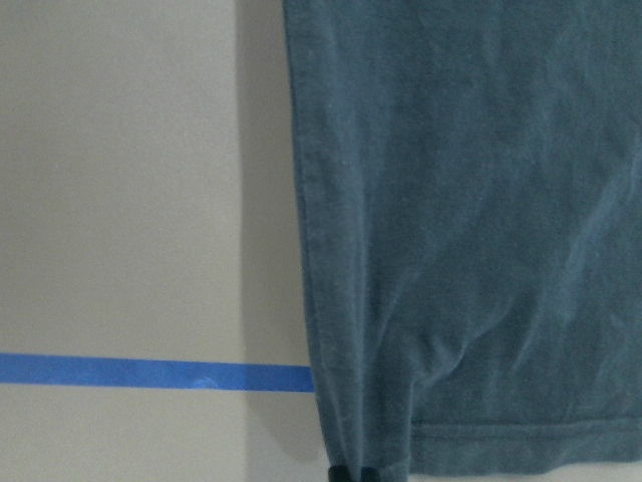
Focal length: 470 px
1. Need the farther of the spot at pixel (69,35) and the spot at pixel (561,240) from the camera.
the spot at pixel (561,240)
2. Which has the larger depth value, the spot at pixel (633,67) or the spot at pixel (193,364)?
the spot at pixel (633,67)
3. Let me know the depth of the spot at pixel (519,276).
approx. 19.9 cm
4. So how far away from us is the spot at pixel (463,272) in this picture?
approx. 19.2 cm
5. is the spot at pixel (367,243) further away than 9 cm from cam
yes
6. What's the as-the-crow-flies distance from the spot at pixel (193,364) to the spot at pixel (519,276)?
approx. 13.7 cm
